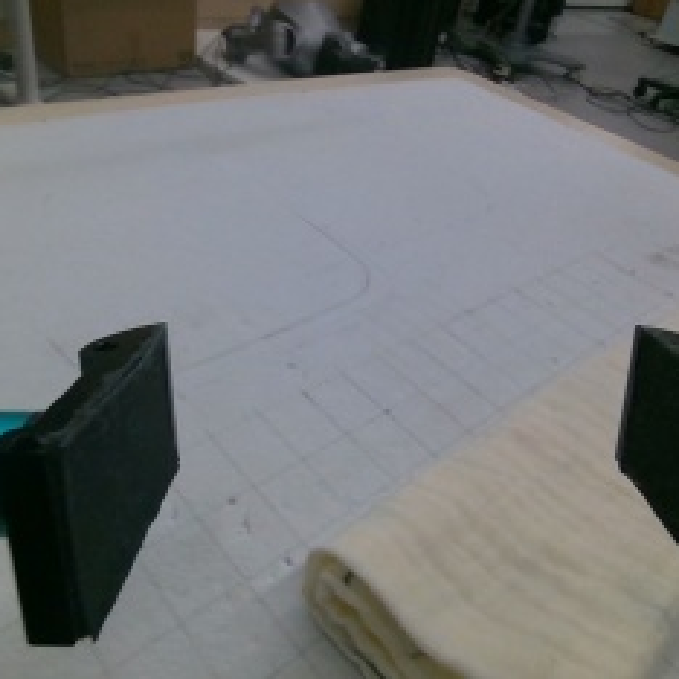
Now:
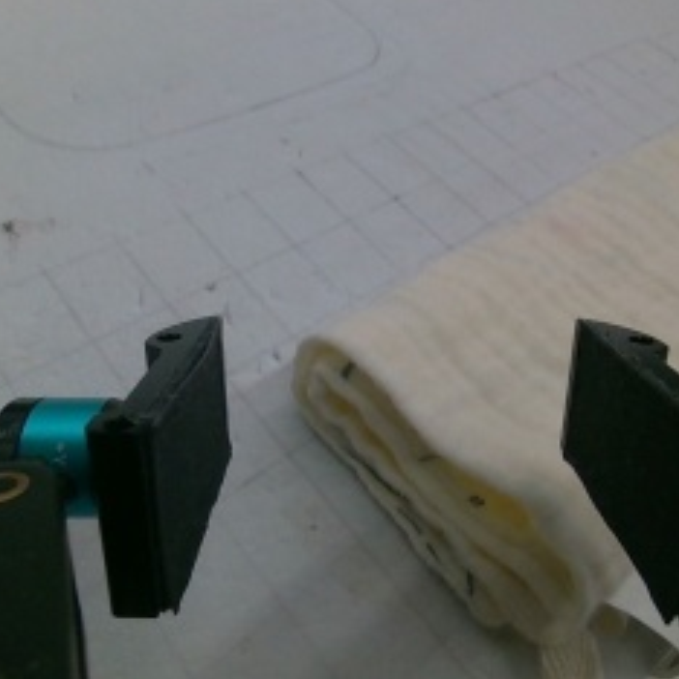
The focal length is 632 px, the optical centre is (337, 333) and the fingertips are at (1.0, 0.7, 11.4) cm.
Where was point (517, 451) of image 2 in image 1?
[491, 646]
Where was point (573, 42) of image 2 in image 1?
[532, 260]
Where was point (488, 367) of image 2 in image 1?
[467, 569]
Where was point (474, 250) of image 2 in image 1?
[451, 462]
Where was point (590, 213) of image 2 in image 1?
[550, 421]
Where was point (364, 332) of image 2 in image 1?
[360, 543]
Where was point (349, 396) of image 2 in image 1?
[350, 600]
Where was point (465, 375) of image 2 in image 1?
[446, 577]
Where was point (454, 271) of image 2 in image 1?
[434, 481]
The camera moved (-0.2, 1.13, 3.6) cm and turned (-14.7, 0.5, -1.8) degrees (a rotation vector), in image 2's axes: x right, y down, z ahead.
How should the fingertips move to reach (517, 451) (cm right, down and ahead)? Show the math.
Match in image 1: (491, 646)
Lens distortion: small
Corrected for the turn = (491, 646) rotated by (14.7, -0.5, 1.8) degrees = (466, 467)
Shift in x = 466 − 517 = -51 px
Pixels from centre = 466 − 337 = 129 px
Depth = (focal length × move right − pixels from centre × move ahead) ÷ shift = (632 × (-0.2) − 129 × 3.6) ÷ (-51) = (-126.4 − 464.4) ÷ (-51) = -590.8 ÷ (-51) = 11.6 cm
Right of the camera = (x − centre x) × depth ÷ focal length = (517 − 337) × 11.6 ÷ 632 = 3.3 cm
Down from the camera = (y − centre y) × depth ÷ focal length = (451 − 333) × 11.6 ÷ 632 = 2.2 cm
Offset = (right, down, depth) − fingertips = (3.3, 2.2, 11.6) − (1.0, 0.7, 11.4) = (2.3, 1.5, 0.2) cm
Between the fingers? maybe
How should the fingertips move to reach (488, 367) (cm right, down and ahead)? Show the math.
Match in image 1: (467, 569)
Lens distortion: small
Corrected for the turn = (467, 569) rotated by (14.7, -0.5, 1.8) degrees = (449, 400)
Shift in x = 449 − 488 = -39 px
Pixels from centre = 449 − 337 = 112 px
Depth = (focal length × move right − pixels from centre × move ahead) ÷ shift = (632 × (-0.2) − 112 × 3.6) ÷ (-39) = (-126.4 − 403.2) ÷ (-39) = -529.6 ÷ (-39) = 13.6 cm
Right of the camera = (x − centre x) × depth ÷ focal length = (488 − 337) × 13.6 ÷ 632 = 3.2 cm
Down from the camera = (y − centre y) × depth ÷ focal length = (367 − 333) × 13.6 ÷ 632 = 0.7 cm
Offset = (right, down, depth) − fingertips = (3.2, 0.7, 13.6) − (1.0, 0.7, 11.4) = (2.2, 0.0, 2.2) cm
Between the fingers? no
